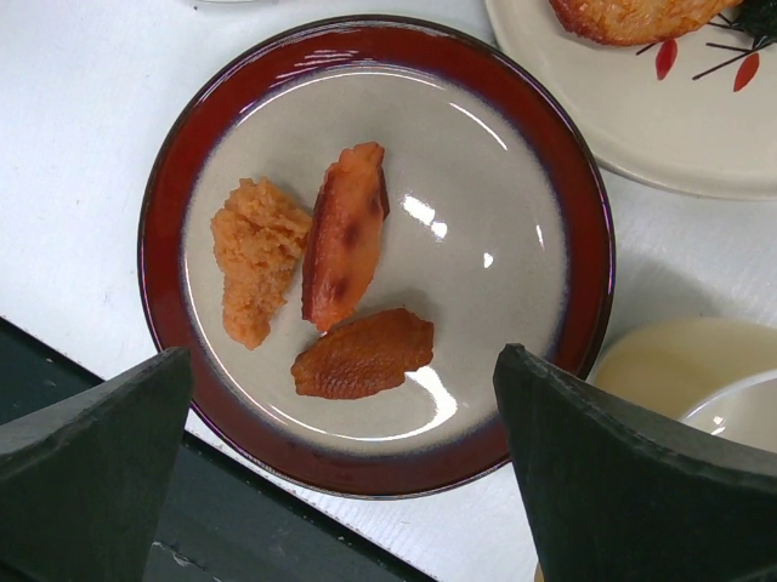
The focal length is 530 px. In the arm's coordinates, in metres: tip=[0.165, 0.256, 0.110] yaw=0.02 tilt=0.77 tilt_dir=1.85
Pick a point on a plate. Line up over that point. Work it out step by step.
Plate: pixel (499, 247)
Going straight down, the gripper lands at: (389, 313)
Gap right in the picture ≈ 0.045 m
Gap up in the picture ≈ 0.027 m
Picture right, in the arm's axes = (cos(yaw), sin(yaw)) = (cos(0.02), sin(0.02)) = (1.000, 0.020)
Picture up, in the arm's axes = (-sin(yaw), cos(yaw)) = (-0.020, 1.000)
Move = gap right · picture right + gap up · picture up = 0.045 · (1.000, 0.020) + 0.027 · (-0.020, 1.000) = (0.044, 0.028) m
Target = tip + move = (0.165, 0.256) + (0.044, 0.028) = (0.209, 0.284) m
Distance to move = √(0.044² + 0.028²) = 0.052 m
Already lined up (within 0.02 m)? 0.052 ≥ 0.02, so no
